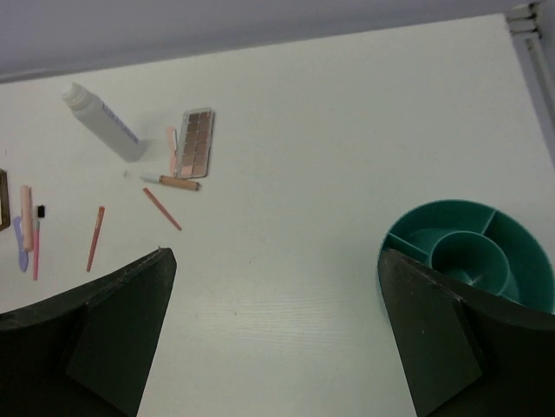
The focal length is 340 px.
The camera is separated from the round teal compartmented tub at (468, 252) by 33 centimeters.
Taking depth into account, the spot at (166, 66) and the round teal compartmented tub at (468, 252) are 61 centimeters apart.
Seen from the camera, the spot at (198, 59) lies further off than the spot at (149, 225) by about 13 centimeters.
Relative to the camera, the spot at (235, 76) sits at a depth of 61 centimeters.
